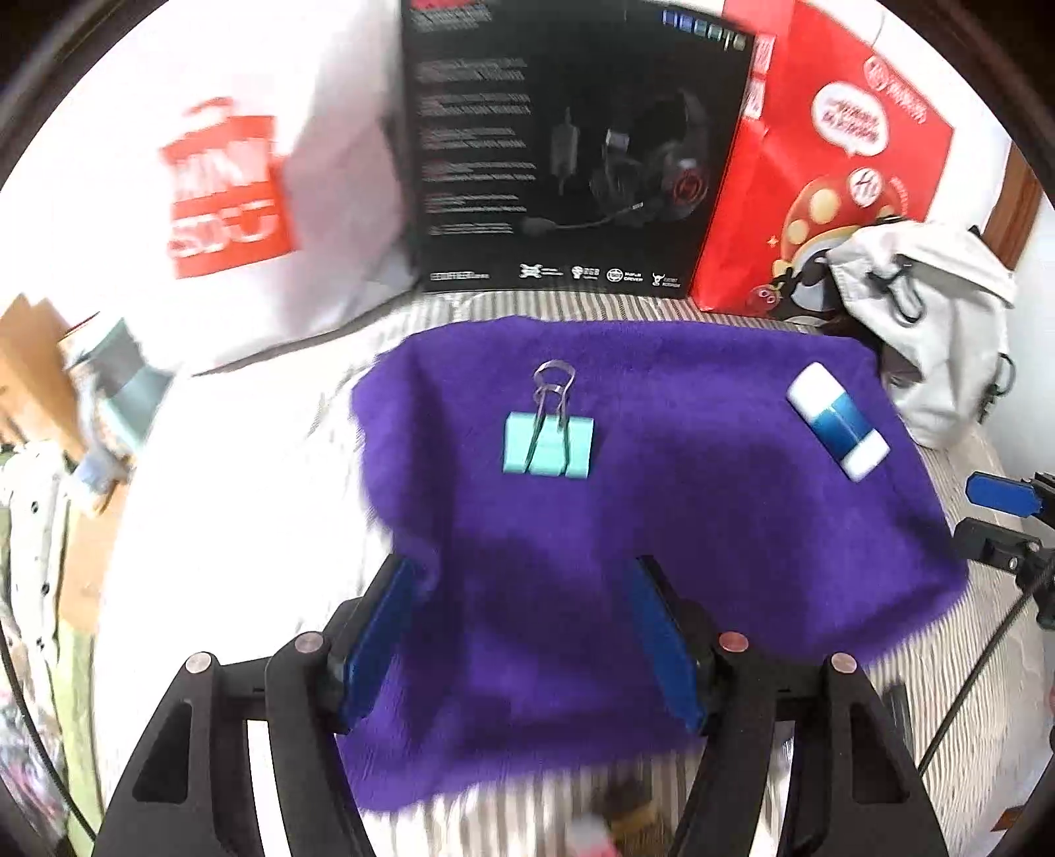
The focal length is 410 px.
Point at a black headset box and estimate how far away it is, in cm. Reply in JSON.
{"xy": [573, 132], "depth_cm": 18.4}
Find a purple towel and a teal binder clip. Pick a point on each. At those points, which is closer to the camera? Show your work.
Purple towel: pixel (518, 670), depth ≈ 15.0 cm
Teal binder clip: pixel (544, 444), depth ≈ 19.4 cm
Comparison: 15.0 < 19.4
Answer: purple towel
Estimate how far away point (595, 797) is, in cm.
12.3
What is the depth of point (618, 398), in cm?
22.6
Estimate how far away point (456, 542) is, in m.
0.178
